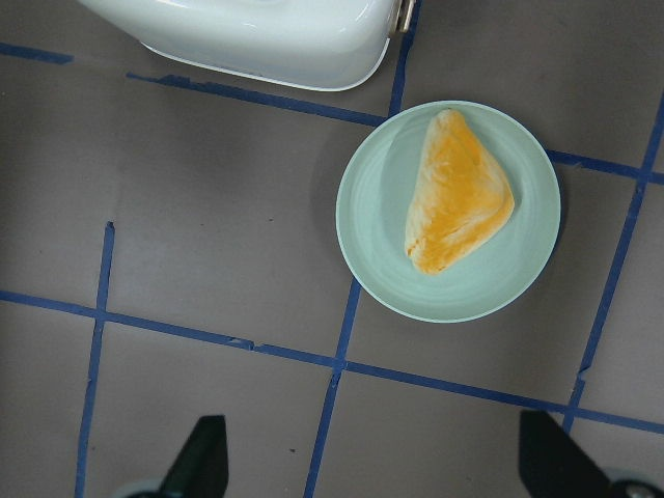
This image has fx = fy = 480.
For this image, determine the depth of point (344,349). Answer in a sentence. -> The camera is 478mm from point (344,349).
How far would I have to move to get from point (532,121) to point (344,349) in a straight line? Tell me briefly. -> Best guess: 278mm.
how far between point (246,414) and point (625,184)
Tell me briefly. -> 430mm
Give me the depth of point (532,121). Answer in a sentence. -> It's about 434mm away.
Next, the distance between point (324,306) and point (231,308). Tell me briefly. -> Best guess: 92mm.
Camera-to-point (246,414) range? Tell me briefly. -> Looks like 494mm.
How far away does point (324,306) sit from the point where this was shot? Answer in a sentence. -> The camera is 472mm from point (324,306).
